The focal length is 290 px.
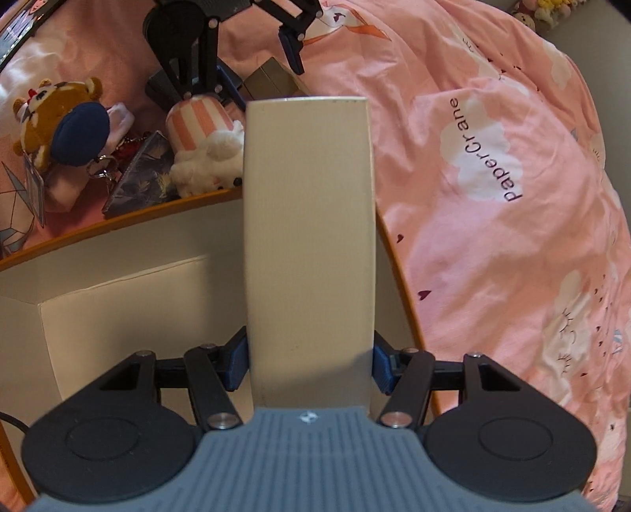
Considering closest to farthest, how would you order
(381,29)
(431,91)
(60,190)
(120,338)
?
(60,190) < (120,338) < (381,29) < (431,91)

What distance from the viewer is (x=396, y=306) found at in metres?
0.185

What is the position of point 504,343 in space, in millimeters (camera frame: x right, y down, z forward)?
(240, 97, 298)

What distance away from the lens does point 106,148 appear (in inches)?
7.50

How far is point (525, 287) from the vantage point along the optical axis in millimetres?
303

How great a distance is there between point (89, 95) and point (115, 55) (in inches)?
5.29

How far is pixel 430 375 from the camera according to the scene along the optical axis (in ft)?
0.250

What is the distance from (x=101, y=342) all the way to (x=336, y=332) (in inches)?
9.04

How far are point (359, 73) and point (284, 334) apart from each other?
0.339m

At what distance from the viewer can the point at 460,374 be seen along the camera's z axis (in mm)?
78

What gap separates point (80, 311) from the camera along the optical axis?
209 mm

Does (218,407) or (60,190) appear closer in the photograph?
(218,407)

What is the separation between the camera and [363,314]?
3.97 inches

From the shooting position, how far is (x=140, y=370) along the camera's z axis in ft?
0.236

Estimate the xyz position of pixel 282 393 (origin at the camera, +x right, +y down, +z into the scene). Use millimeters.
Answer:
(-10, 50, 107)

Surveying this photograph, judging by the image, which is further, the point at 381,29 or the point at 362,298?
the point at 381,29

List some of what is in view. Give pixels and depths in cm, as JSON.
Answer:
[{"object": "long white rectangular box", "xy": [308, 220], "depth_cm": 9.7}, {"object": "navy pouch", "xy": [81, 134], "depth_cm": 13.7}]

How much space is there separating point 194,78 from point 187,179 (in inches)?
3.27
